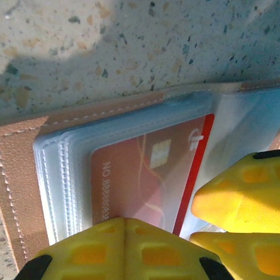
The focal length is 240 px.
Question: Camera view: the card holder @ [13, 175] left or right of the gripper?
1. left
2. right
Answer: 1.

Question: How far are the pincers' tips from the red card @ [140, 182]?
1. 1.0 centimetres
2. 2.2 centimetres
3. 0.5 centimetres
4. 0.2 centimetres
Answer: 2.

